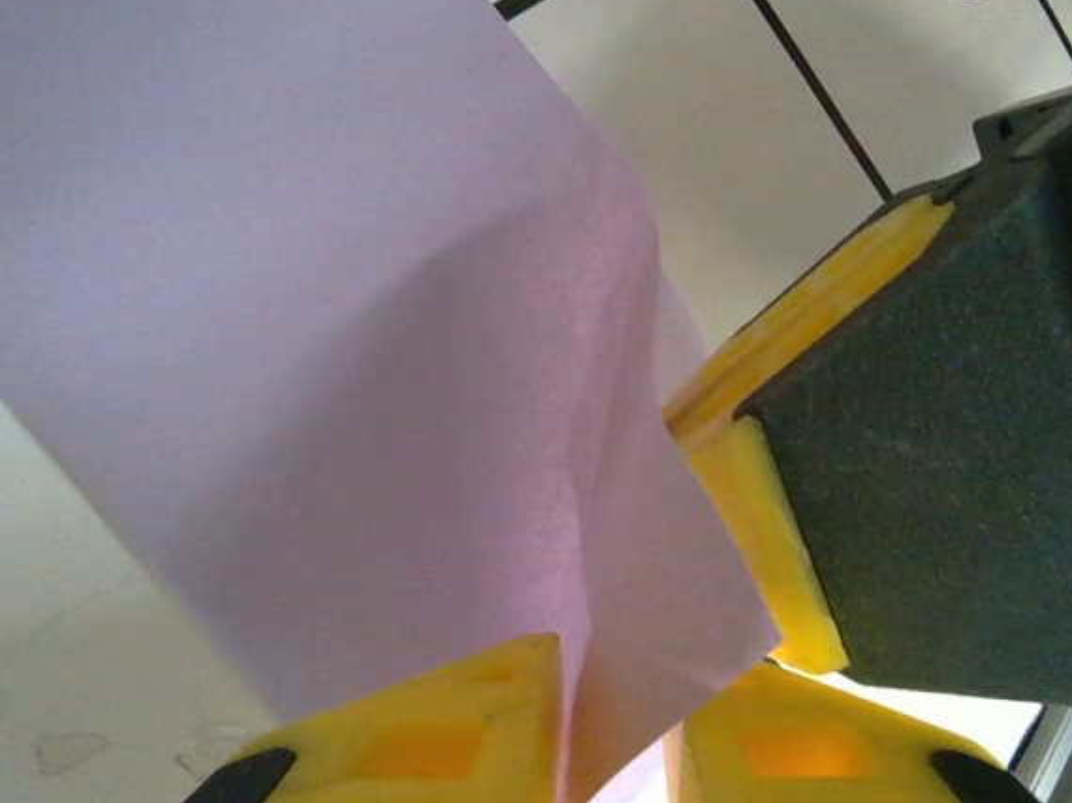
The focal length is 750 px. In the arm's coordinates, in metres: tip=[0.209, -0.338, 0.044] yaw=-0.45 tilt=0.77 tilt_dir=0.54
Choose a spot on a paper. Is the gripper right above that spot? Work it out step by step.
Paper: at (335, 296)
Where the gripper would land: (609, 674)
Gap right in the image ~ -0.031 m
Gap up in the image ~ 0.054 m
Image right, in the arm's axes = (cos(yaw), sin(yaw)) = (cos(-0.45), sin(-0.45)) = (0.900, -0.435)
Image up, in the arm's axes = (-sin(yaw), cos(yaw)) = (0.435, 0.900)
Move = gap right * image right + gap up * image up = -0.031 * (0.900, -0.435) + 0.054 * (0.435, 0.900) = (-0.004, 0.062) m
Target = tip + move = (0.209, -0.338) + (-0.004, 0.062) = (0.205, -0.276) m
Distance to move = sqrt((-0.004)**2 + 0.062**2) = 0.062 m
Lined up (within 0.02 m)? 0.062 >= 0.02, so no
